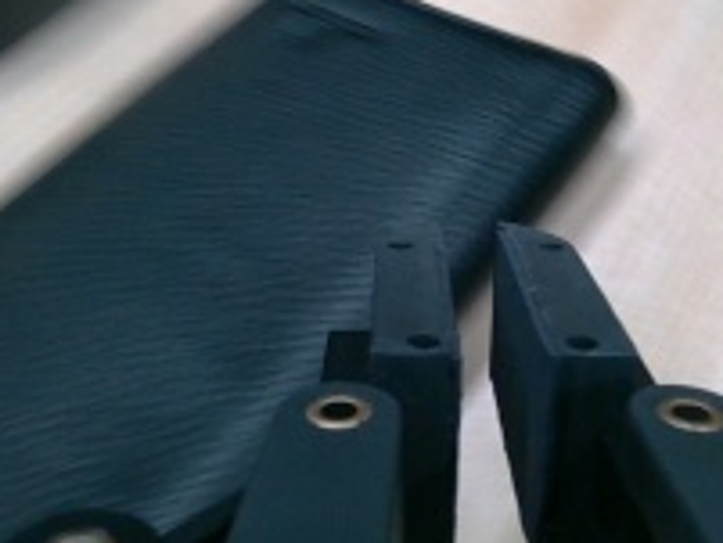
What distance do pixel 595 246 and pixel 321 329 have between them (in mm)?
62

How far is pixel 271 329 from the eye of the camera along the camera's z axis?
139 mm

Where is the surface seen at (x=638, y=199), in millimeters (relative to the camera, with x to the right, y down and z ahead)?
(60, -16, 166)

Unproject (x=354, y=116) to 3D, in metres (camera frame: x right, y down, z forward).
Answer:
(-0.001, -0.033, 0.166)

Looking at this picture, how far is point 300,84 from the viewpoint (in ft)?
0.571

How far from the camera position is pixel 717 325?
147mm

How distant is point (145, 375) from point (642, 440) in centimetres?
9.3

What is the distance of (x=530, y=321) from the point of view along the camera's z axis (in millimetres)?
83

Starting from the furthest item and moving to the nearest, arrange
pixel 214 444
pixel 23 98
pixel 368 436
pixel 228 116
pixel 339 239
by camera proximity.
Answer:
pixel 23 98, pixel 228 116, pixel 339 239, pixel 214 444, pixel 368 436

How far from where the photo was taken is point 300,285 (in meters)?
0.143

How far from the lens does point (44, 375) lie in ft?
0.459

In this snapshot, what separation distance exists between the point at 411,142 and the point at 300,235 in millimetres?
31

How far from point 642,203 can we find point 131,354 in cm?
10.8

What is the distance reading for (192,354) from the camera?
13.8 cm

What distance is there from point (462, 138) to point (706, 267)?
0.183ft

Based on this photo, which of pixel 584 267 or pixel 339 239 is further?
pixel 339 239

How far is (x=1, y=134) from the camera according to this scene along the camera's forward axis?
0.204 metres

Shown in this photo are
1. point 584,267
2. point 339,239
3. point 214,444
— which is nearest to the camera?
point 584,267

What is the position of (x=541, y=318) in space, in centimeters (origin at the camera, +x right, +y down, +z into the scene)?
(1.9, 0.5, 8.3)

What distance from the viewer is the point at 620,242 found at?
16.1cm

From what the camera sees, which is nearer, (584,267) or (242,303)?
(584,267)

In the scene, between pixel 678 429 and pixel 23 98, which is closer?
pixel 678 429

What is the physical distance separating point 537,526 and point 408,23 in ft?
0.429
